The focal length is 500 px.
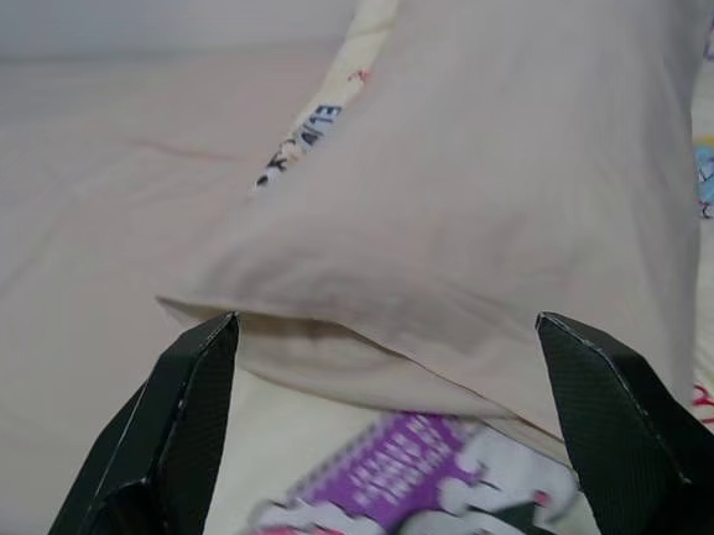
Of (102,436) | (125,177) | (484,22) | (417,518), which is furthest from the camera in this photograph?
(125,177)

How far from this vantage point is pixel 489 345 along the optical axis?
378 mm

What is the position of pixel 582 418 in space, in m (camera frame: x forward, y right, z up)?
(0.095, 0.043, -0.029)

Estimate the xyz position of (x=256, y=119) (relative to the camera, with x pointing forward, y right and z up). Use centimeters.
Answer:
(81.6, -16.4, 24.3)

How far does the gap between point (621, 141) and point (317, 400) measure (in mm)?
336

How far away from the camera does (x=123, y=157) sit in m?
0.834

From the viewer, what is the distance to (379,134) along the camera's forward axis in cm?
43.9

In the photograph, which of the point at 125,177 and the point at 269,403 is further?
the point at 125,177

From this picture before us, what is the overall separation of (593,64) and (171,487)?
52.2 cm

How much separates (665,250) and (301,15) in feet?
2.454

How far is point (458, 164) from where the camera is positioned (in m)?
0.405

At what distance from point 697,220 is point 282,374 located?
0.380 metres

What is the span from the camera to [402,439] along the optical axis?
0.389 meters

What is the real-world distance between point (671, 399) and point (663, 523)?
0.060 feet

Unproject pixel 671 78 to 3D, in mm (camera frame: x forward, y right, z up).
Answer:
(507, 317, 191)

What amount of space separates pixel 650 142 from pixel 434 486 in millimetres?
338

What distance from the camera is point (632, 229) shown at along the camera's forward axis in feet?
1.250

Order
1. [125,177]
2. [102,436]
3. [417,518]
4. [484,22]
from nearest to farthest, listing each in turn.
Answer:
[102,436]
[417,518]
[484,22]
[125,177]

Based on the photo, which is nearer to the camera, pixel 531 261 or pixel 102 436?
pixel 102 436

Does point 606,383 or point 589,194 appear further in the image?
point 589,194

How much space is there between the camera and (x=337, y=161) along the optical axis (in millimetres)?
428

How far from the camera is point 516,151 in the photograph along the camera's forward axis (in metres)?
0.409

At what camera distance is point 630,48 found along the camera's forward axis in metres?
0.496
